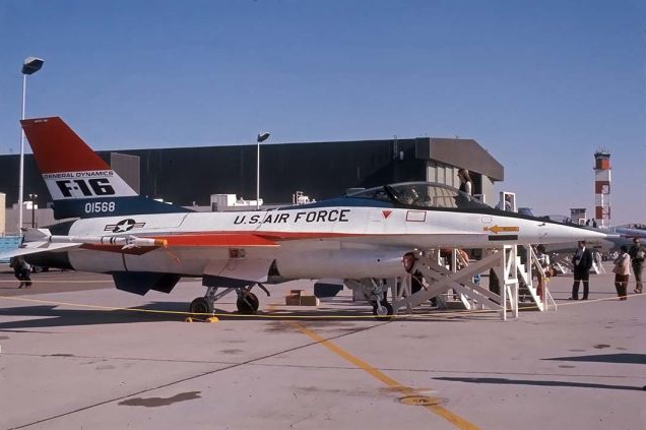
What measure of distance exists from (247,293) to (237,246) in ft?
7.79

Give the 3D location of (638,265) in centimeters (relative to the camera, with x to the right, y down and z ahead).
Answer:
(1033, 166, 2211)

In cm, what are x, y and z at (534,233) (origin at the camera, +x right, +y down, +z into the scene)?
(424, 37, 1352)

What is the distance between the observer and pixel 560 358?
9603 mm

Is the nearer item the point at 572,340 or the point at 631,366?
the point at 631,366

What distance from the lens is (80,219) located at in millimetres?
16672

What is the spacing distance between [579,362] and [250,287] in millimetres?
8195

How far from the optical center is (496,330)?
12674 mm

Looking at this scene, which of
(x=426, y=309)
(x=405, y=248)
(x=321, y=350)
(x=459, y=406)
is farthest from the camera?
(x=426, y=309)

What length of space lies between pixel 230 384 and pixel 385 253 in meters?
6.43

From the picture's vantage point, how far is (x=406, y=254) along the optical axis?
1389 centimetres

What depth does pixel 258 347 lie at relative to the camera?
36.4 feet

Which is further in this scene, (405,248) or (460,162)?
(460,162)

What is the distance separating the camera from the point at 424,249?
1454cm

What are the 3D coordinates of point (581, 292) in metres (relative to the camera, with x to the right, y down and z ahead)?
(8.53, 2.55, 22.27)

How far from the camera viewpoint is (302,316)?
15.8 m

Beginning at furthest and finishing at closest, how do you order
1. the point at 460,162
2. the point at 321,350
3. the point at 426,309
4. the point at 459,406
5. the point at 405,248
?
the point at 460,162
the point at 426,309
the point at 405,248
the point at 321,350
the point at 459,406

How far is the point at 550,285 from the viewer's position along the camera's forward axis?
26.2 metres

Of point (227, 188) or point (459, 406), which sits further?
point (227, 188)

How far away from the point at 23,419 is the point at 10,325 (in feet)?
28.2

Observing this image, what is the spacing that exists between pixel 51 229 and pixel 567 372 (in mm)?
13146

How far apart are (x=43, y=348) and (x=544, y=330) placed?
8.91 meters

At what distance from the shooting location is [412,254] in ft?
46.1
